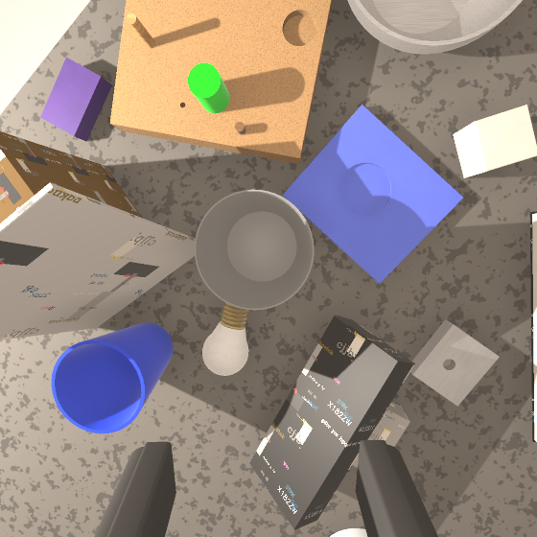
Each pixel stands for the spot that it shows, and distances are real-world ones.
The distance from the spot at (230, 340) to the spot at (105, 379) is 131 mm.
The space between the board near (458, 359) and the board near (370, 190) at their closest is 76 mm.
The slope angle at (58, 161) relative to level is 90°.
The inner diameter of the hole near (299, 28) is 30 mm.
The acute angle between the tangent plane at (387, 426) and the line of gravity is 90°.
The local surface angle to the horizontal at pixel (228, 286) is 79°.
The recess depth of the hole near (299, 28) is 8 mm.
